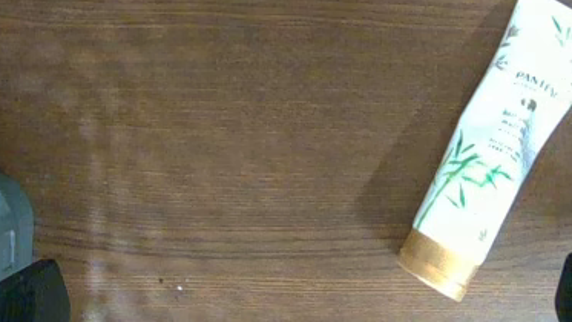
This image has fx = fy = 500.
- How big is the sideways gap from the hand to the tube located at (557, 46), and which way? Reply in plain English.
- 6.4 inches right, approximately.
- Quick check: fingertips to the tube located at (557, 46), along the approach axis, how far? Reply in plain English.
- Estimated 9.8 inches.
